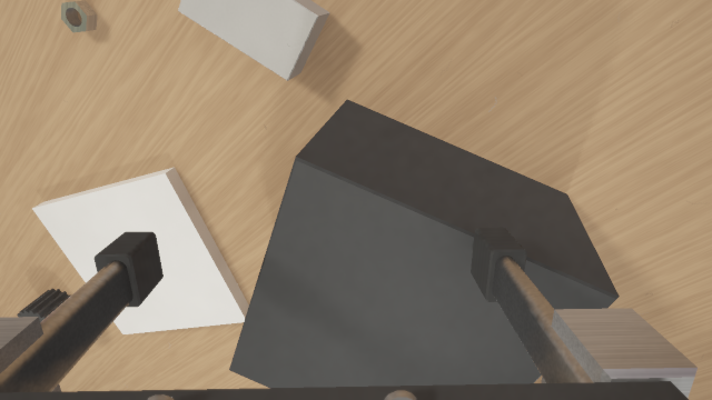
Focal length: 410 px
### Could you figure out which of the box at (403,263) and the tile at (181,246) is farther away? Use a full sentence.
Comparing the tile at (181,246) and the box at (403,263), the more distant object is the tile.

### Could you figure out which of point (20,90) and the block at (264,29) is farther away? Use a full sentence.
Comparing the block at (264,29) and point (20,90), the more distant object is point (20,90).

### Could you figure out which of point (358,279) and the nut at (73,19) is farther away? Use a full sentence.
Comparing the nut at (73,19) and point (358,279), the more distant object is the nut at (73,19).

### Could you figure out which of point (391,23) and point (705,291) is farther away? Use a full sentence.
Comparing point (705,291) and point (391,23), the more distant object is point (705,291).

